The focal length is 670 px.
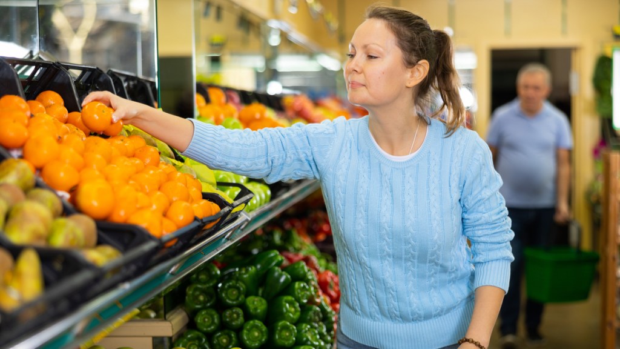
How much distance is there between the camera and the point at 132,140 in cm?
158

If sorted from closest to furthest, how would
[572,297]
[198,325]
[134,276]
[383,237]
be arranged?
[134,276] → [383,237] → [198,325] → [572,297]

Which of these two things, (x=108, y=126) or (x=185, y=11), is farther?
(x=185, y=11)

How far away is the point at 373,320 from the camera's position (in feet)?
6.18

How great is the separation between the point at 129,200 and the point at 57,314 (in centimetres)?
37

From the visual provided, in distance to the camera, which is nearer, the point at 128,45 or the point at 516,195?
the point at 128,45

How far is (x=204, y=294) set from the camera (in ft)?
7.63

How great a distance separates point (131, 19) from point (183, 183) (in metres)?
1.17

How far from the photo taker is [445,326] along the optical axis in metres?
1.87

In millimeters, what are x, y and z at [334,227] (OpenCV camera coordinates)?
(72, 156, 1966)

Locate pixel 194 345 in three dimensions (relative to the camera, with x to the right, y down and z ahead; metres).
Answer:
(-0.38, 0.56, 2.18)

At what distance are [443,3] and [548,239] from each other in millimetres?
3942

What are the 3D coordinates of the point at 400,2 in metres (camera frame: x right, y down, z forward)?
(1.13, -2.15, 8.33)

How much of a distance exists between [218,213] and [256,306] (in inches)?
40.1

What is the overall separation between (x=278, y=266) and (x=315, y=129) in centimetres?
93

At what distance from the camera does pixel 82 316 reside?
0.92 m

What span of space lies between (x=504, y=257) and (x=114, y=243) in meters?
1.12

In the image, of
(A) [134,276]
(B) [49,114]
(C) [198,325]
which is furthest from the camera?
(C) [198,325]

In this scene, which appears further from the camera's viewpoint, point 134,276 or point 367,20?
point 367,20

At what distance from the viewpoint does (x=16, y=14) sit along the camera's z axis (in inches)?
80.8

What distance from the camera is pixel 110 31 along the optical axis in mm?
2766

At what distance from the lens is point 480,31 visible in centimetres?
808

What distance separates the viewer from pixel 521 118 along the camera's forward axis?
5.24 meters
